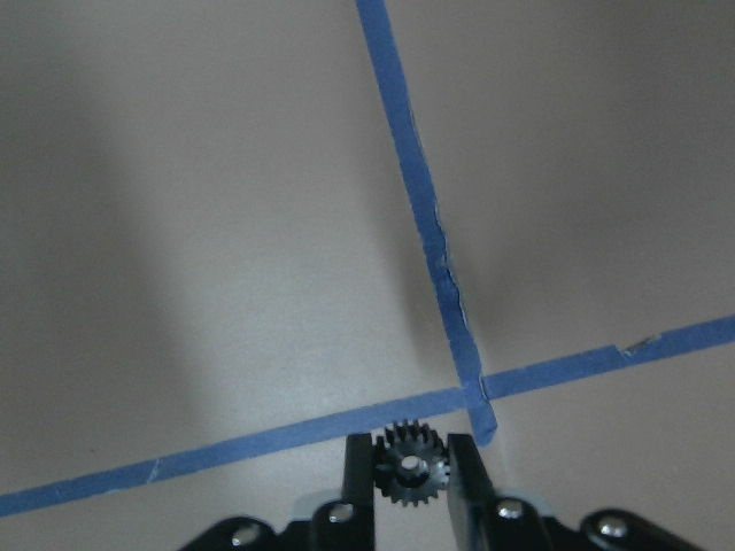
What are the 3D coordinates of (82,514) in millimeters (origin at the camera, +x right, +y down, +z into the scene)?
(-127, 106, 234)

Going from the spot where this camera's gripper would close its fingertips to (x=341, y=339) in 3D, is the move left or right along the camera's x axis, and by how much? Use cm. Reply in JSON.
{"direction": "left", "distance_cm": 2.3}

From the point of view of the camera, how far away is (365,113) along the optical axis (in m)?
0.198

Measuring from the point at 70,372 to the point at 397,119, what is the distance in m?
0.171

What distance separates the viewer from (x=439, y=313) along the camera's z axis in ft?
0.674

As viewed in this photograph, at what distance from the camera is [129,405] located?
224 millimetres

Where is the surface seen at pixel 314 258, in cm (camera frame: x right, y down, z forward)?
(-2.2, -0.6, 20.7)

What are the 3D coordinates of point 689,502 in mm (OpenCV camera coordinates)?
(124, 88, 206)

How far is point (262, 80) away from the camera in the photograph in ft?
0.656

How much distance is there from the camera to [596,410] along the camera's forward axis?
0.204 metres

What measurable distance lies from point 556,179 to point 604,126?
0.080 feet

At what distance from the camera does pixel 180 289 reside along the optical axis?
0.705 ft

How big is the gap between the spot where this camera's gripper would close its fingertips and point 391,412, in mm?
53

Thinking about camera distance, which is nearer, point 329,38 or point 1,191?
point 329,38

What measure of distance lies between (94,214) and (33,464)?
116mm

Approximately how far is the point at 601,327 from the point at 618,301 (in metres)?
0.012

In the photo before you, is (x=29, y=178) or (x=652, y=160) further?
(x=29, y=178)

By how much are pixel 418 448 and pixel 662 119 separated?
0.467ft

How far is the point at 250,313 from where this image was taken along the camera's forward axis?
213 millimetres

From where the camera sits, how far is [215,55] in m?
0.200

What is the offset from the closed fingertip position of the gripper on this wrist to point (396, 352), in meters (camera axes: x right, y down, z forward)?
(-0.001, -0.027, 0.049)

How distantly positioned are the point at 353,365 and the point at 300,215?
63 millimetres

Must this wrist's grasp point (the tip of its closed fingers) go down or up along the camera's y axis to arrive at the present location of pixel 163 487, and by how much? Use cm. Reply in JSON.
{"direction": "down", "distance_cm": 3.3}

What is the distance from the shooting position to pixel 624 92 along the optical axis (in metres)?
0.188
